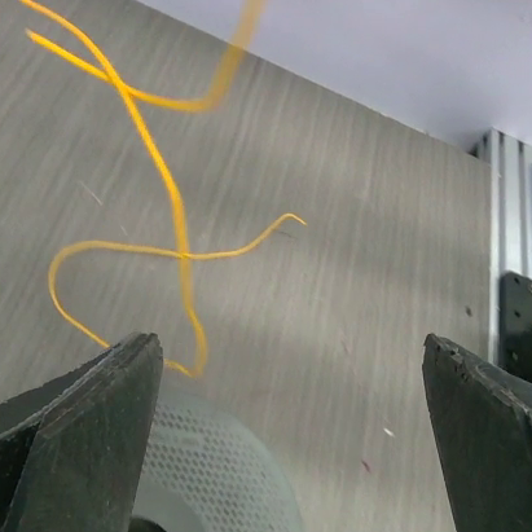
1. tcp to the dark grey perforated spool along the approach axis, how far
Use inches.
0.5 inches
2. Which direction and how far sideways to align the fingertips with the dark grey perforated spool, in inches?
1.8 inches to the left
